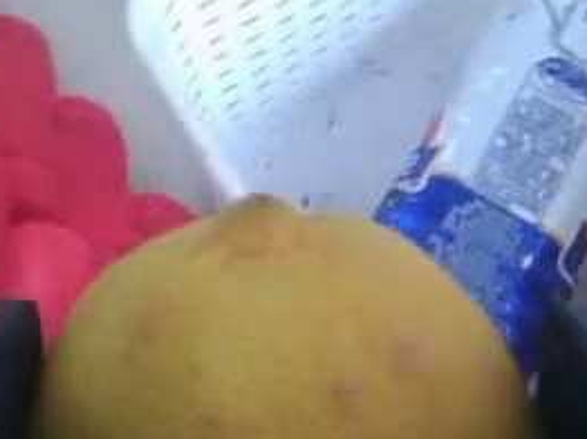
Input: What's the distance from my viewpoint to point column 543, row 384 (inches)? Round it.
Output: About 5 inches
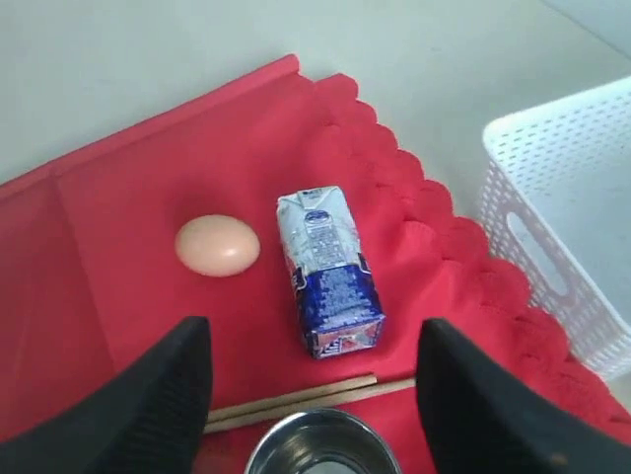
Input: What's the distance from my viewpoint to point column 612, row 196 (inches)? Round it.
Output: About 14 inches
